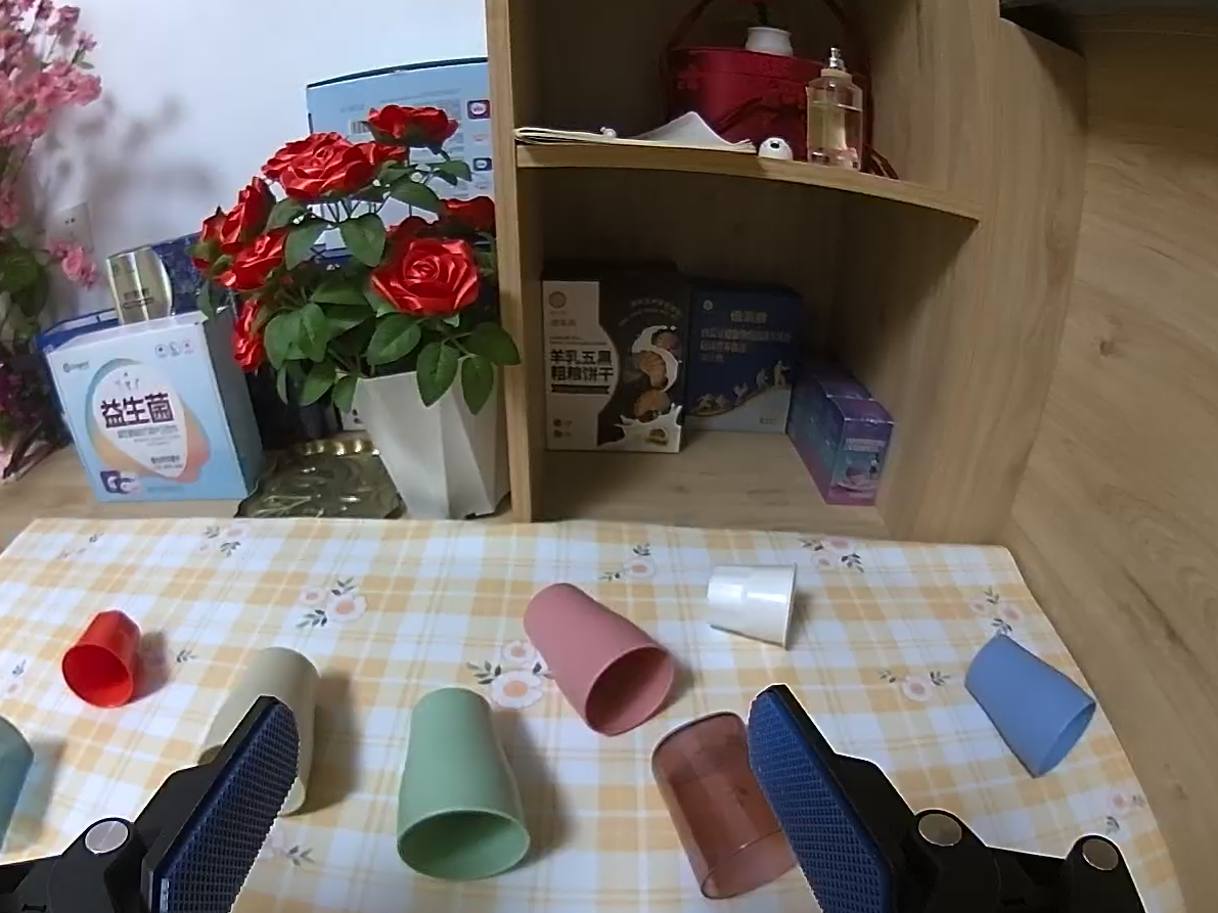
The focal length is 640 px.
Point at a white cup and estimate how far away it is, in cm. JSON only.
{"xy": [752, 601], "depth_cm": 45.5}
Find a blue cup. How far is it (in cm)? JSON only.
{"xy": [1041, 712], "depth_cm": 32.3}
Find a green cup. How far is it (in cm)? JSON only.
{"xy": [462, 827], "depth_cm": 35.2}
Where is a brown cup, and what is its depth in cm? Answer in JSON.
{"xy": [723, 818], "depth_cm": 29.3}
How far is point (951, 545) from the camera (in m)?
0.57
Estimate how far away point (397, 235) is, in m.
0.55
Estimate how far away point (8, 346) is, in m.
0.87
